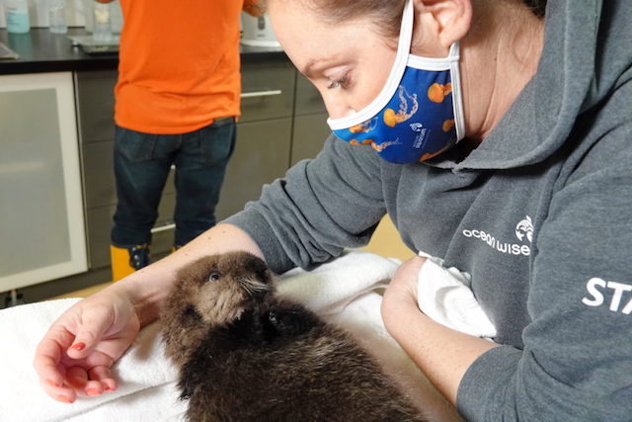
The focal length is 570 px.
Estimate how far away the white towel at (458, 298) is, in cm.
106.5
